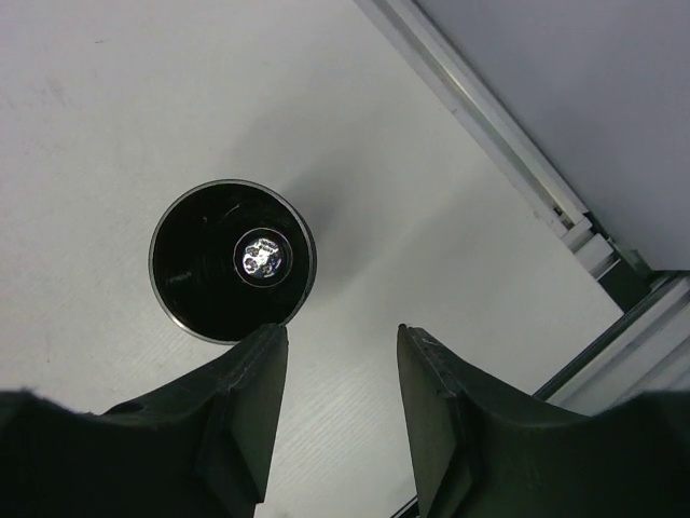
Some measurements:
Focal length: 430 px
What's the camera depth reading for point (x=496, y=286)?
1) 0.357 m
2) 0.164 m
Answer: 1)
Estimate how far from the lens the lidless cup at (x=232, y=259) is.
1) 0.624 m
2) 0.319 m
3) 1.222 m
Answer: 2)
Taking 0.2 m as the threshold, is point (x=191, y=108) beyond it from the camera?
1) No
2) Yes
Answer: 2)
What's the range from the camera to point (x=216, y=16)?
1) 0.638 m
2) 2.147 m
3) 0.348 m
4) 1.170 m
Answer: 3)
